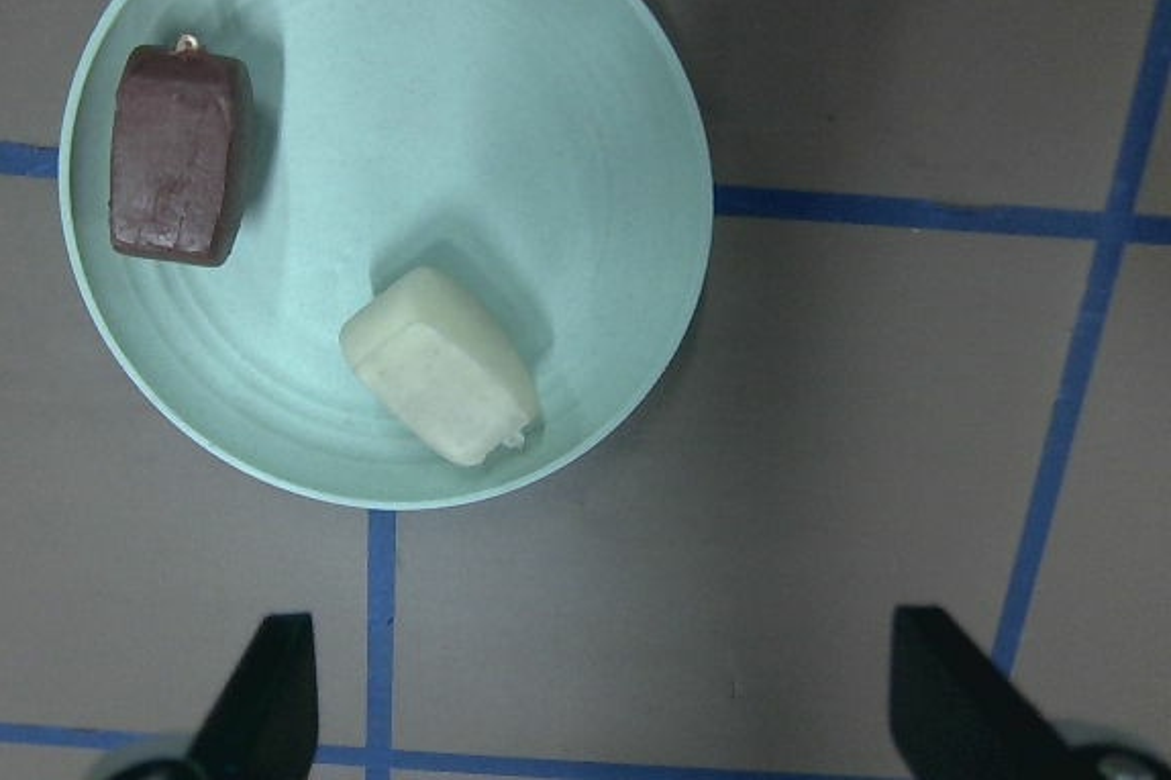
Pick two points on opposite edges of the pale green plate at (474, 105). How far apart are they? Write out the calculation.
Real span ≈ 19.5 cm
Opposite edges: (60, 188), (710, 188)
Span in pixels = 710 - 60 = 650 px
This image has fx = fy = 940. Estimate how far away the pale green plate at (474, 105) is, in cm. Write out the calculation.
Depth = focal length · real span / span in pixels = 940 · 19.5 / 650 = 28.2 cm
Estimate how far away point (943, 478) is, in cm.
34.0
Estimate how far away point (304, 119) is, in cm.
30.0
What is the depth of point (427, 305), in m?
0.279
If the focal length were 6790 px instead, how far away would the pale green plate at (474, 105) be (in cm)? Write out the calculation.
Depth = focal length · real span / span in pixels = 6790 · 19.5 / 650 = 203.7 cm
